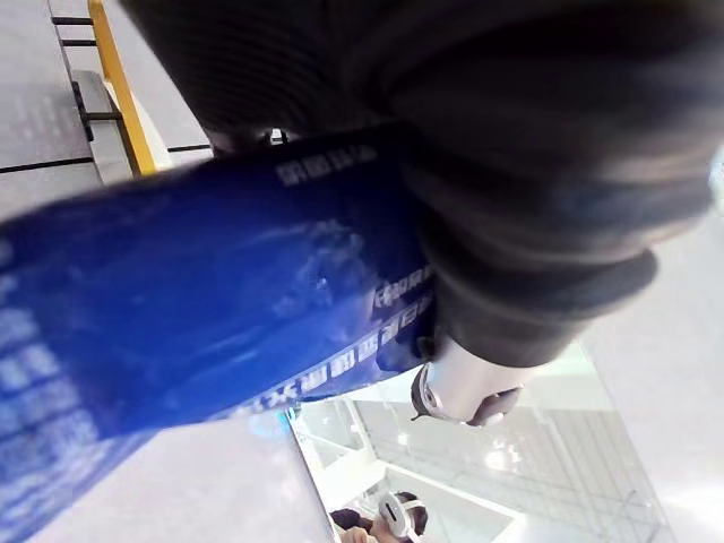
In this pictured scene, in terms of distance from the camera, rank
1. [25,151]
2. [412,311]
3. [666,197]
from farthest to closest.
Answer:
1. [25,151]
2. [412,311]
3. [666,197]

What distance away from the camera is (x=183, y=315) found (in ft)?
0.198

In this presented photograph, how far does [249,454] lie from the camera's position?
0.362 meters

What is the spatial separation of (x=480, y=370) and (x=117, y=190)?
8.8 centimetres

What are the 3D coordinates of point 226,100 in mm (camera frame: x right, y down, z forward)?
(-29, -37, 69)

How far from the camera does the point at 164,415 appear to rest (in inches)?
2.53

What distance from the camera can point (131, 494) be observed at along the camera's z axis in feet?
1.026

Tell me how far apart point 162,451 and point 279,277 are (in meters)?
0.364

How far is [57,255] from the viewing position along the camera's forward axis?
2.13 inches

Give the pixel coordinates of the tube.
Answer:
[203,316]

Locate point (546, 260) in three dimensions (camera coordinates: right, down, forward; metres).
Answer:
(0.031, -0.004, 0.061)

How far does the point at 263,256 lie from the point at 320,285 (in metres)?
0.013

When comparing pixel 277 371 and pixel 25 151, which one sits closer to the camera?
pixel 277 371

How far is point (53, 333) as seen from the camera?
5.4 cm

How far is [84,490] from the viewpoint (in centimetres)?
6.5

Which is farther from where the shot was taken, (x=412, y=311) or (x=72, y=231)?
(x=412, y=311)

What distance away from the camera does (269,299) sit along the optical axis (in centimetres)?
6.6

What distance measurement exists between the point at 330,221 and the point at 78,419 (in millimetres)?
54
